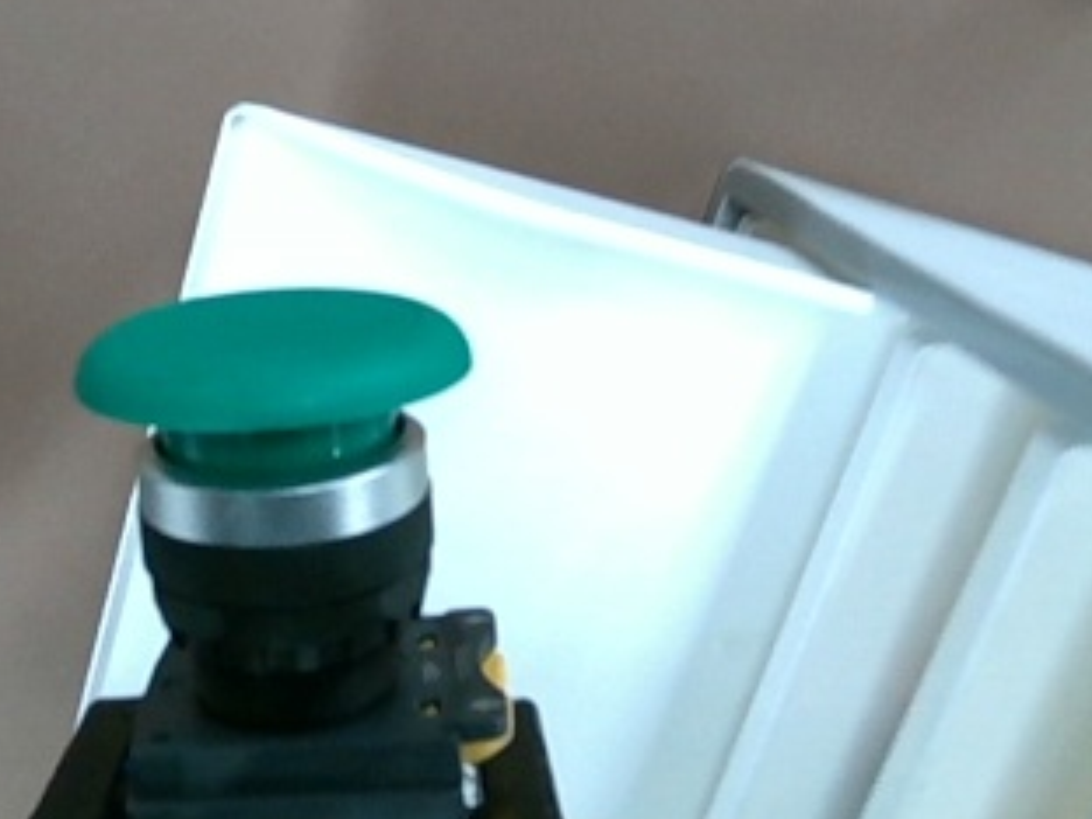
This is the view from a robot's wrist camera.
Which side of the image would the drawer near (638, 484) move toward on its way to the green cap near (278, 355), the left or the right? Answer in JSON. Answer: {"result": "left"}
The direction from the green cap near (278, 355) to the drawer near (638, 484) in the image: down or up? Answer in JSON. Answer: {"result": "down"}
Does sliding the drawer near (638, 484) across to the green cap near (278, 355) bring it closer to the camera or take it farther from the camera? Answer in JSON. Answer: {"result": "closer"}
